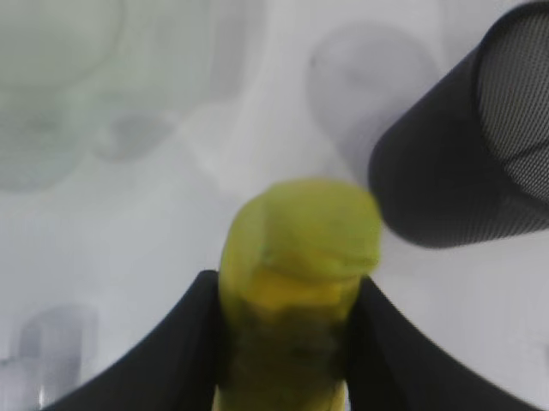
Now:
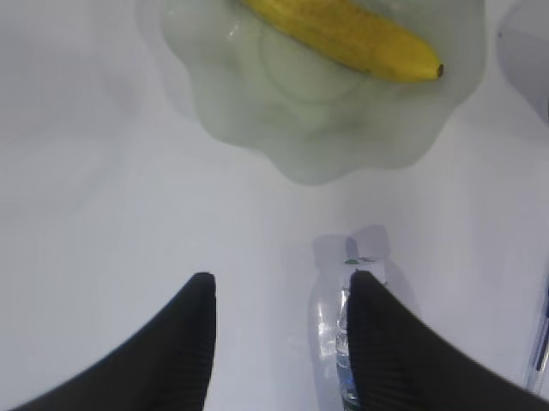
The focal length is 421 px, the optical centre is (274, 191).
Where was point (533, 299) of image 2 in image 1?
out of view
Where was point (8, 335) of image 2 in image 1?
out of view
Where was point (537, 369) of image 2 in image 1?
out of view
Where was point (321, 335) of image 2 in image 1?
out of view
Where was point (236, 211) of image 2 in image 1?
out of view
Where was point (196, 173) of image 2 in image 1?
out of view
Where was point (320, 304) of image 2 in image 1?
out of view
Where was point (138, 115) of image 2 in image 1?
out of view
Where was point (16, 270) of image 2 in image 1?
out of view
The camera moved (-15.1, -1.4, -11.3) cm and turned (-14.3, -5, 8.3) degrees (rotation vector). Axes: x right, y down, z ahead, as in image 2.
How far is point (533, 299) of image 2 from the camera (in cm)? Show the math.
Same point in image 1: out of view, so can't triangulate
Depth by eye ≈ 34.7 cm
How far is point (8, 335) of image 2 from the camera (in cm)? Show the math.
Same point in image 1: out of view, so can't triangulate
Depth by eye ≈ 33.3 cm
